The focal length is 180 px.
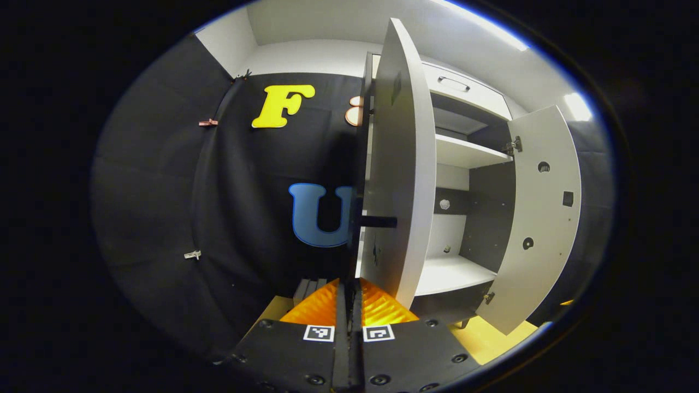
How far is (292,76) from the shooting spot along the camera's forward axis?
0.685 m

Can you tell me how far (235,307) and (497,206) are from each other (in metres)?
1.343

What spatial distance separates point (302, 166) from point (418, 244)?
0.679 meters

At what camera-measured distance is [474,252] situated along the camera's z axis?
1.827 feet

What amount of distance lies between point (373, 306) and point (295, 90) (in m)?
0.964

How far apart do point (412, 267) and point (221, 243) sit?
2.745ft

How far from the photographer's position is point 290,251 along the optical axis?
2.334 ft

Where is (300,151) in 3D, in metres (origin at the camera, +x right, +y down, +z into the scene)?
(-0.208, -0.233, 0.706)

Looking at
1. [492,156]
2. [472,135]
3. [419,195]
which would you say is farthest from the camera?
[472,135]

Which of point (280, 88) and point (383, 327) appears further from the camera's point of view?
point (280, 88)

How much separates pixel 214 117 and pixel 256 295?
1027 mm

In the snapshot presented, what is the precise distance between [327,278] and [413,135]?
0.805 metres

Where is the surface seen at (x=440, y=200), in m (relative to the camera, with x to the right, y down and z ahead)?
(0.379, 0.007, 0.654)

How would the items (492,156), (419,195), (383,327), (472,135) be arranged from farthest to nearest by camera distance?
(472,135), (492,156), (419,195), (383,327)

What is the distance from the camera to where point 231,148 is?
0.620m

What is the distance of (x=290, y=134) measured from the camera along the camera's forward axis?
2.281 feet

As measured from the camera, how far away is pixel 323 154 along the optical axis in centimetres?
72.1

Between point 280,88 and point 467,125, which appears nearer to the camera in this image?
point 467,125

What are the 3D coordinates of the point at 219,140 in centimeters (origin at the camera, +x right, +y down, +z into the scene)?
(-59.5, -30.8, 59.5)

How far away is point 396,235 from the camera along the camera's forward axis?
13.0 centimetres

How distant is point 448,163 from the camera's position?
1.974ft

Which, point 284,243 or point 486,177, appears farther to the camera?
point 284,243

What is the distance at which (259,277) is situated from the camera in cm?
68.1
